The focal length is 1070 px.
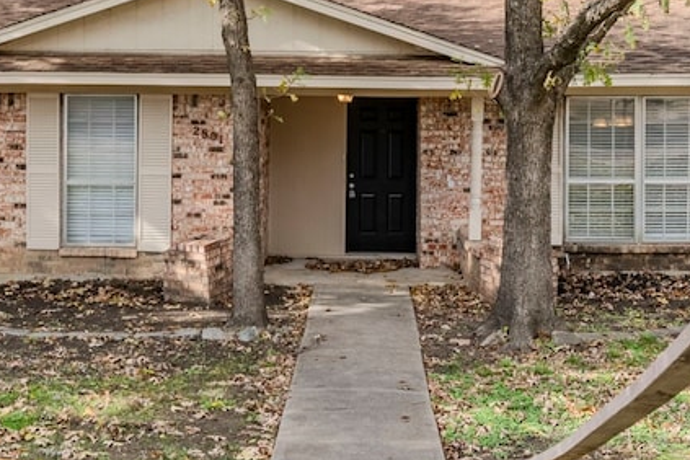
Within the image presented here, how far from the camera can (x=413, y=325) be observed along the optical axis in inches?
424

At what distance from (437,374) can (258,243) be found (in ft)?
8.04

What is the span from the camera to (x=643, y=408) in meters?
3.37

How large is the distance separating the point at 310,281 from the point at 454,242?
6.44ft

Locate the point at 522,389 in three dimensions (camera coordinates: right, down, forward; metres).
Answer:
(1.38, 1.22, 8.57)

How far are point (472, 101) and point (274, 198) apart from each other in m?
3.61

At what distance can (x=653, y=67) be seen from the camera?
1319 centimetres

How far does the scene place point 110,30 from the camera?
13204 millimetres

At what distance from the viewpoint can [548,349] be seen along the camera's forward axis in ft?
32.5

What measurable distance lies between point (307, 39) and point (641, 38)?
4.62 meters

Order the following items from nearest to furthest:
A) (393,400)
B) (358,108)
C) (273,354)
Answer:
(393,400)
(273,354)
(358,108)

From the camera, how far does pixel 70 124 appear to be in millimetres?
13119

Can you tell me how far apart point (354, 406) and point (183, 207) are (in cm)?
580

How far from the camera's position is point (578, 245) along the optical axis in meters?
13.9

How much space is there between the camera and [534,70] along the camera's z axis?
33.2ft

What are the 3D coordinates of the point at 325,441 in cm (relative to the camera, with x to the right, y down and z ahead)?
(-13, 135, 710)

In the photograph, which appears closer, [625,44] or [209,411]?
[209,411]

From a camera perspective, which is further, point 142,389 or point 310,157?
point 310,157

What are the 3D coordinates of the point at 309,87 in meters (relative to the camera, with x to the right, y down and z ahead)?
(-0.43, -1.69, 12.55)

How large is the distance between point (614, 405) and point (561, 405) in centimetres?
471

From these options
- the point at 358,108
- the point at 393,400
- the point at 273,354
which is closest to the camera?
the point at 393,400

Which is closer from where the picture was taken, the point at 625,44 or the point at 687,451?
the point at 687,451

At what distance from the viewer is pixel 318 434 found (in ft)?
23.8
